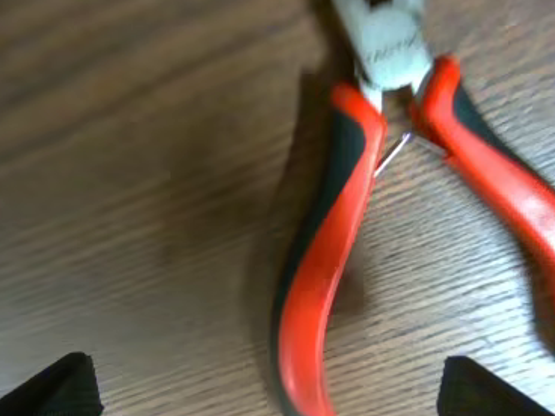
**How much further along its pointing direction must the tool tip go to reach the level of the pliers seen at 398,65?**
Around 0.025 m to go.

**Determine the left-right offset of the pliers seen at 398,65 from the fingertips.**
I'd say 0.026 m right.

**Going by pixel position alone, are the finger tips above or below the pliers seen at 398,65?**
The finger tips appear below the pliers seen at 398,65 in the picture.

